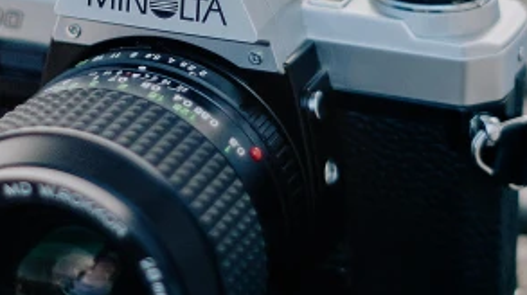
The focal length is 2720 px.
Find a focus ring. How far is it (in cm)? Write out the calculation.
Location: (180, 173)
Edges: (54, 87), (267, 274)
Size in the image = √((267 − 54)² + (274 − 87)²) = 283 px
Real size ≈ 5.3 cm
Distance = focal length × real size / size in the image = 2720 × 5.3 / 283 = 50.9 cm
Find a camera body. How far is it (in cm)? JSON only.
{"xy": [270, 44], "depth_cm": 53.8}
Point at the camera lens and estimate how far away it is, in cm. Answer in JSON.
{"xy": [105, 250], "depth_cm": 52.8}
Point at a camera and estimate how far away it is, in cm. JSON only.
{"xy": [186, 146], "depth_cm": 51.6}
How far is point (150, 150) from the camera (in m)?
0.510
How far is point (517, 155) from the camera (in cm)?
53.6
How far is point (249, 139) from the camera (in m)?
0.531
